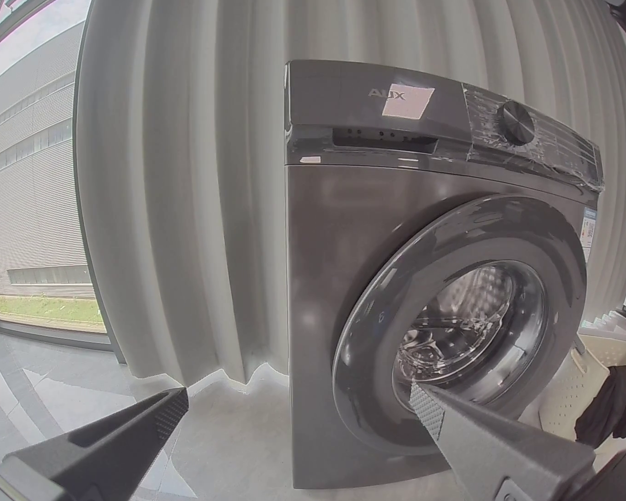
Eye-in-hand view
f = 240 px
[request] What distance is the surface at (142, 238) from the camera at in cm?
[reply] 60.8
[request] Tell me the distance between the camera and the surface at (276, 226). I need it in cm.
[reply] 67.8
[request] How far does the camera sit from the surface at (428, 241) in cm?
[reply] 24.5
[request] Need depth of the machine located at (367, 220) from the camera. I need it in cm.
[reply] 27.0
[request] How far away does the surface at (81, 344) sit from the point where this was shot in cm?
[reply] 84.7
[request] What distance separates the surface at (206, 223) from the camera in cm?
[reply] 64.8
